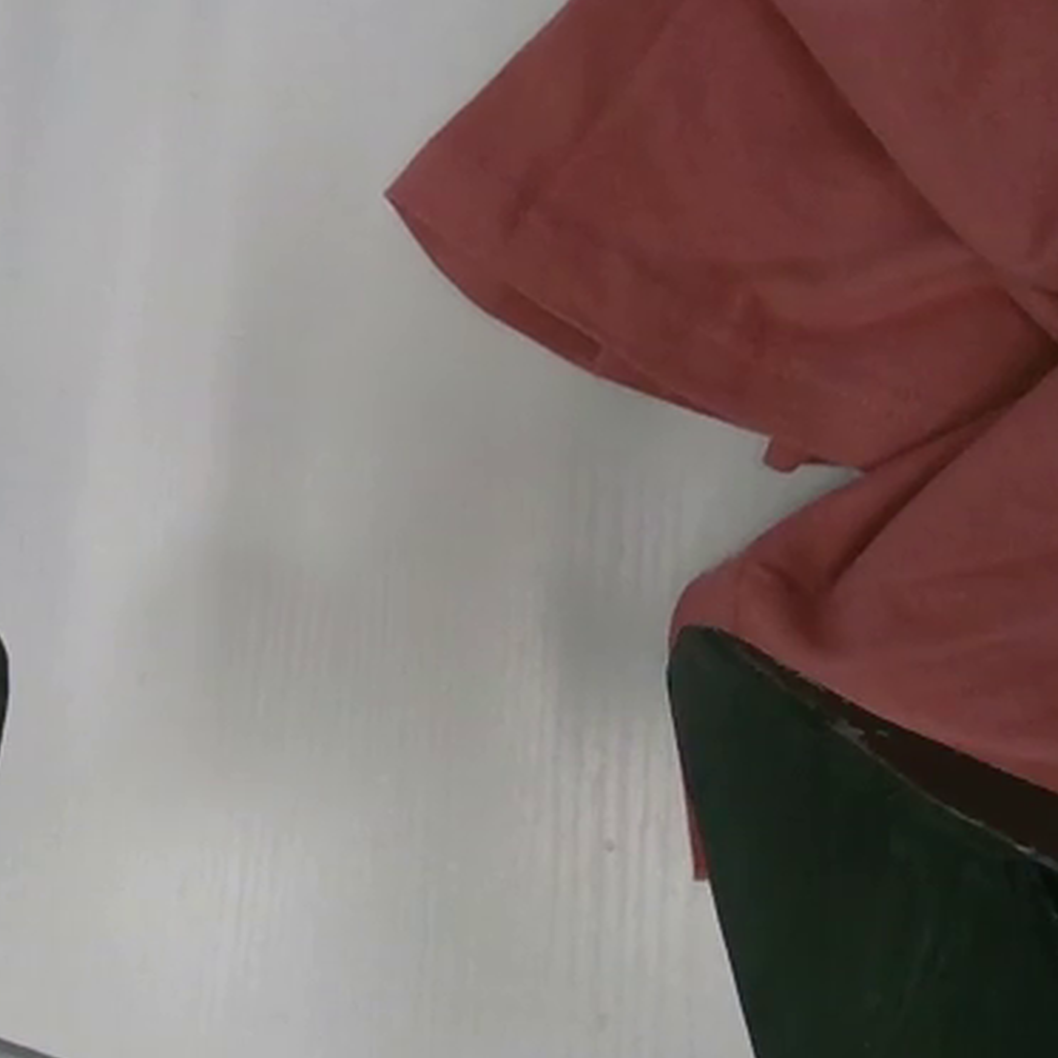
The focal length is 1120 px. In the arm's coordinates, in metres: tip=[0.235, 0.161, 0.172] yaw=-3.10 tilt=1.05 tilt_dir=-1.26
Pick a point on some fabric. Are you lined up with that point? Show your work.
Fabric: pixel (880, 163)
Where the gripper would land if it went straight down: (594, 640)
Gap right in the picture ≈ 0.075 m
Gap up in the picture ≈ 0.110 m
Picture right, in the arm's axes = (cos(yaw), sin(yaw)) = (cos(-3.10), sin(-3.10)) = (-0.999, -0.042)
Picture up, in the arm's axes = (-sin(yaw), cos(yaw)) = (0.042, -0.999)
Move = gap right × picture right + gap up × picture up = 0.075 × (-0.999, -0.042) + 0.110 × (0.042, -0.999) = (-0.070, -0.113) m
Goal = tip + move = (0.235, 0.161) + (-0.070, -0.113) = (0.165, 0.048) m
Distance to move = √((-0.070)² + (-0.113)²) = 0.133 m
Lined up (within 0.02 m)? 0.133 ≥ 0.02, so no
